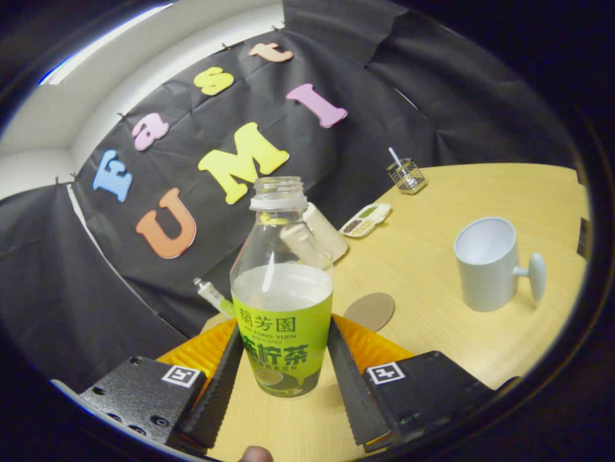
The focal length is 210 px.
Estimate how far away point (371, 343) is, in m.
0.089
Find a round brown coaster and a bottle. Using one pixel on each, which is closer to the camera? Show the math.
Round brown coaster: pixel (370, 312), depth ≈ 29.4 cm
Bottle: pixel (282, 268), depth ≈ 9.5 cm
Comparison: 9.5 < 29.4
Closer to the camera: bottle
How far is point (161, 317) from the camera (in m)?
0.792
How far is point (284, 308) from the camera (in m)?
0.089
